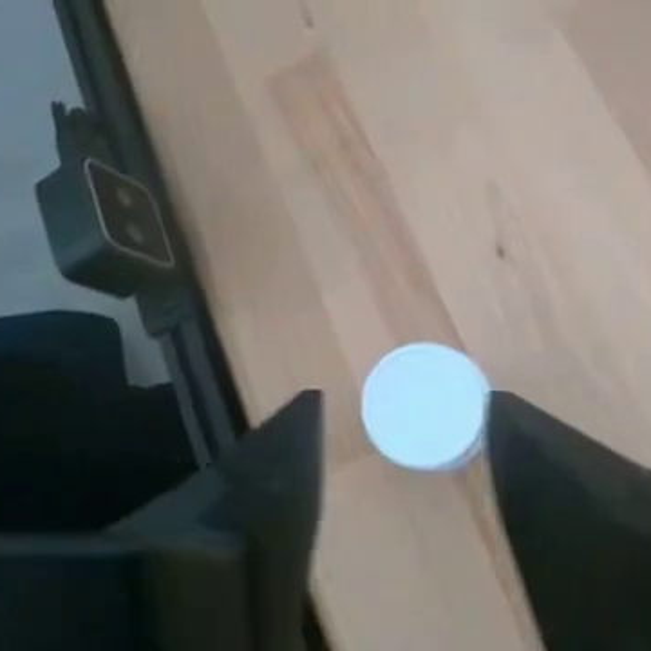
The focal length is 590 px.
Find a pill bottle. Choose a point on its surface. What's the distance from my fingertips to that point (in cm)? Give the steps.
Where the fingertips would meet: at (406, 424), depth ≈ 10.9 cm
Pill bottle: at (425, 405), depth ≈ 16.2 cm
Ahead = object depth − fingertip depth = 16.2 − 10.9 = 5.3 cm
Right of the fingertips ≈ 1.1 cm
Down from the fingertips ≈ 0.4 cm
Total distance = √(ahead² + right² + down²) = √(5.3² + 1.1² + 0.4²) = 5.4 cm
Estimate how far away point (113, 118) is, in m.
0.290
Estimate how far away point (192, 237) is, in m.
0.269
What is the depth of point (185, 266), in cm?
26.5
